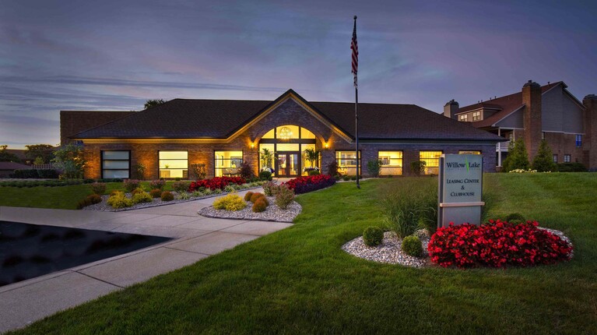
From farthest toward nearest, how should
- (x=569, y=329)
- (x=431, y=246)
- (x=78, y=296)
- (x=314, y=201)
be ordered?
(x=314, y=201)
(x=431, y=246)
(x=78, y=296)
(x=569, y=329)

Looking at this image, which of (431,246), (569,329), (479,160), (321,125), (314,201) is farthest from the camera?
(321,125)

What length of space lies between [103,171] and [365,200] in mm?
22734

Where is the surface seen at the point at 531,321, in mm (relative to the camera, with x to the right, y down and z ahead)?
(2607, 1722, 3484)

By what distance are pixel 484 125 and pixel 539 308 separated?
40.3 m

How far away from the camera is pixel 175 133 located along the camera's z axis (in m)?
26.0

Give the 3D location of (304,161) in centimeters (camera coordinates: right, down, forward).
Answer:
(55, -52, 2770)

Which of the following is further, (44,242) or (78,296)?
(44,242)

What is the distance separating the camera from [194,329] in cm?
331

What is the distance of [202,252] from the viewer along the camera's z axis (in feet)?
20.7

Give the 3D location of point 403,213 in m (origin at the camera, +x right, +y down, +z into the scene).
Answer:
(2.19, 0.95, 6.48)

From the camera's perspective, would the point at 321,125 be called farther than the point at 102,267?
Yes

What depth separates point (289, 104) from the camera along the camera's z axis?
2664 centimetres

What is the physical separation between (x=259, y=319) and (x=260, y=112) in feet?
77.0

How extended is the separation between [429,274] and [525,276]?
54.3 inches

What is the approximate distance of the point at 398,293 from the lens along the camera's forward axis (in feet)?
13.7

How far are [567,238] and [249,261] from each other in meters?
6.50

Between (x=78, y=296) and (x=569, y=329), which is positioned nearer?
(x=569, y=329)

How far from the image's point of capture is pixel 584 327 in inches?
133

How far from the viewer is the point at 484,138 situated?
1124 inches

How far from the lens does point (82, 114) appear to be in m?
36.9

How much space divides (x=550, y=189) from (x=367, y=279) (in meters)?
11.3

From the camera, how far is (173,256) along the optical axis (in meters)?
6.01
